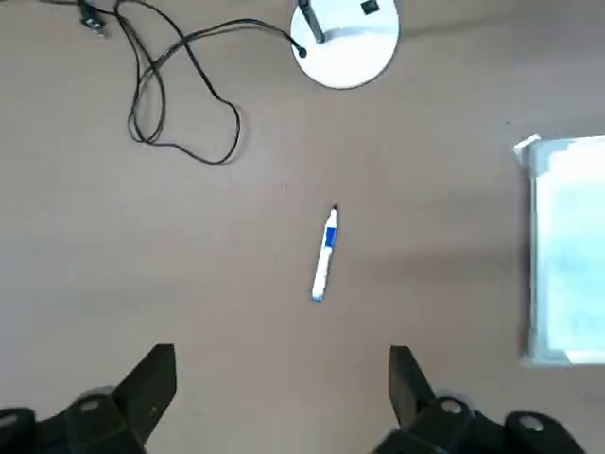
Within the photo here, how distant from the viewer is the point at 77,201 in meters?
0.550

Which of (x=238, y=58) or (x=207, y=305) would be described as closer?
(x=238, y=58)

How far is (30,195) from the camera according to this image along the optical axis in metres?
0.557

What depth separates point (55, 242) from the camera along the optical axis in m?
0.562

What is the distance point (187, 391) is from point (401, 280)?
36.7 cm

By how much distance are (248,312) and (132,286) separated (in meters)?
0.183

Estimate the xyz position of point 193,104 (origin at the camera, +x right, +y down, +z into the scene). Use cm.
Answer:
(-15.6, -17.9, 51.3)

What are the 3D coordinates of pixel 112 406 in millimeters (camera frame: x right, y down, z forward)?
(-51, 46, 97)

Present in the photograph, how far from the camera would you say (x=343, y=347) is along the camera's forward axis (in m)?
0.529

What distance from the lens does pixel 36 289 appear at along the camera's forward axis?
57.5cm

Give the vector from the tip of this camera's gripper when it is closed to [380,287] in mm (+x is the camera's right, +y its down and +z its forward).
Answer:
(115, 26, 357)

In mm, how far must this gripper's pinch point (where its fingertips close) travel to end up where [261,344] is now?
408

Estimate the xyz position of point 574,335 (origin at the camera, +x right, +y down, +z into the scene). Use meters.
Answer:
(0.360, 0.137, 0.484)

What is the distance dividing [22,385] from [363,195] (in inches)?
24.79

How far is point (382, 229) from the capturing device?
1.653 ft

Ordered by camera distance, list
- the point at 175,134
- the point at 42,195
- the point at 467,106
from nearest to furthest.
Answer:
the point at 467,106 → the point at 175,134 → the point at 42,195

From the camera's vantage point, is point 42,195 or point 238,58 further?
point 42,195

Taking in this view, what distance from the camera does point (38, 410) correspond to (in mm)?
599

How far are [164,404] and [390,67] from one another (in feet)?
1.552

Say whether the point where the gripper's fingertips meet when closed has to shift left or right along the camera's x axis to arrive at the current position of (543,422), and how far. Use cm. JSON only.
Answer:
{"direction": "right", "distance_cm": 6.6}

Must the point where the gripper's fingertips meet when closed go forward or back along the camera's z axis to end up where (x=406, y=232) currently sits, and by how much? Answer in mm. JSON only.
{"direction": "forward", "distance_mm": 344}

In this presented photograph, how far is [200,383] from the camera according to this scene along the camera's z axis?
0.561m

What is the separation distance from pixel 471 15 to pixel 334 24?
173 mm

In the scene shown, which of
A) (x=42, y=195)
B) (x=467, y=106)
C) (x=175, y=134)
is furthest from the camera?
(x=42, y=195)

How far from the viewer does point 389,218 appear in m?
0.501

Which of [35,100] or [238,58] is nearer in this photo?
[238,58]

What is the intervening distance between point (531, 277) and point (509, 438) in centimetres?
47.2
